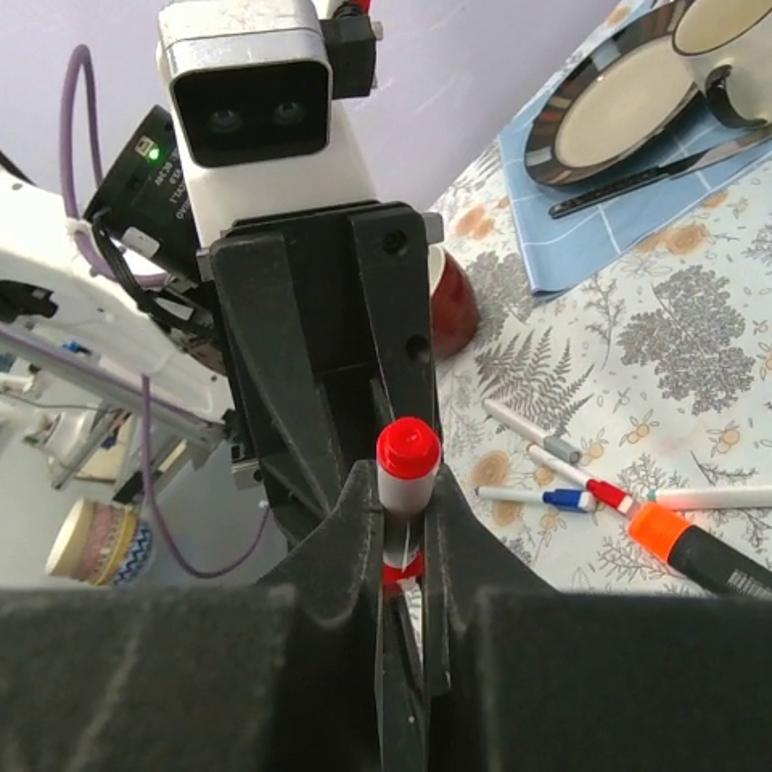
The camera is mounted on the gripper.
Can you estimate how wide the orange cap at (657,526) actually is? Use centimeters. 2.8cm
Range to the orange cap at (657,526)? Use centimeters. 36.5cm
